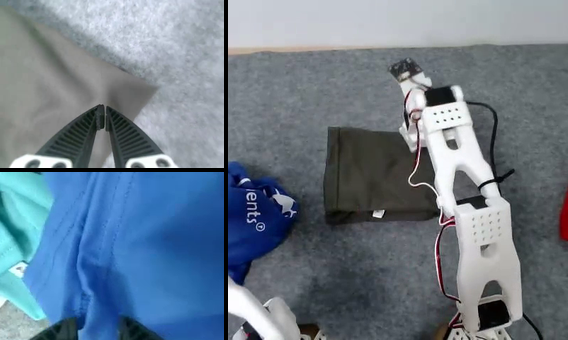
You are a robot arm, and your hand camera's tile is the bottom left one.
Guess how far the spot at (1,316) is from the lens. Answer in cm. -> 26.1
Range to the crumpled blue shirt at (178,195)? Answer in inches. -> 6.5
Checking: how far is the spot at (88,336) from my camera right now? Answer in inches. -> 6.4
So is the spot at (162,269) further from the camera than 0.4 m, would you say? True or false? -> False
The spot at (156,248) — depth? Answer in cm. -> 17.9
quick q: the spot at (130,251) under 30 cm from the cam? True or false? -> True
